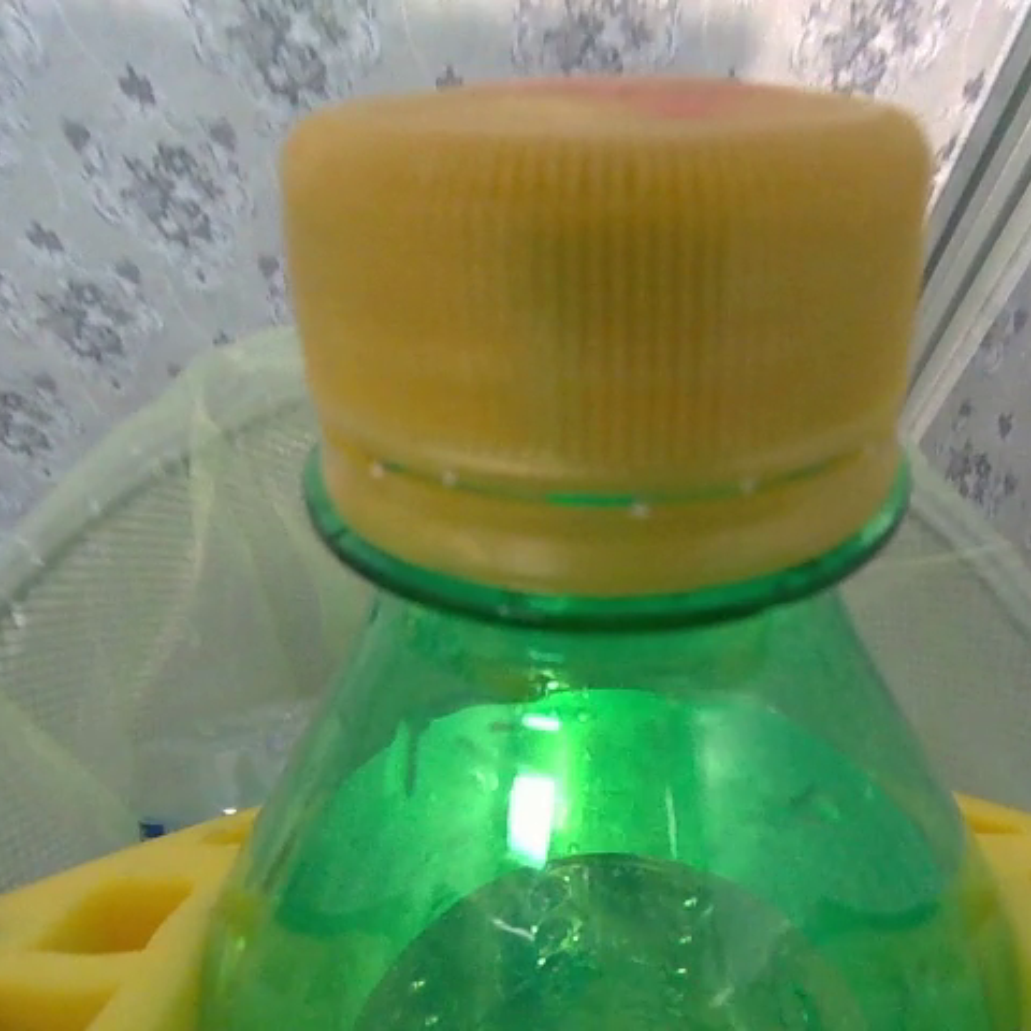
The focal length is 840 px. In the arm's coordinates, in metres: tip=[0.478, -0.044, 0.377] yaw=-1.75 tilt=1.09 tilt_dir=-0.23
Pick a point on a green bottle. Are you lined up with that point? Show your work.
Green bottle: pixel (608, 785)
Going straight down, the gripper lands at: (609, 834)
Offset right in the picture ≈ -0.003 m
Offset up in the picture ≈ -0.007 m (measured parallel to the ground, though from here the point appears above the landing spot)
Picture right, in the arm's axes = (cos(yaw), sin(yaw)) = (cos(-1.75), sin(-1.75)) = (-0.178, -0.984)
Picture up, in the arm's axes = (-sin(yaw), cos(yaw)) = (0.984, -0.178)
Move = offset right × picture right + offset up × picture up = -0.003 × (-0.178, -0.984) + (-0.007) × (0.984, -0.178) = (-0.006, 0.004) m
Target = tip + move = (0.478, -0.044) + (-0.006, 0.004) = (0.472, -0.040) m
Distance to move = √((-0.006)² + 0.004²) = 0.007 m
Lined up (within 0.02 m)? 0.007 < 0.02, so yes
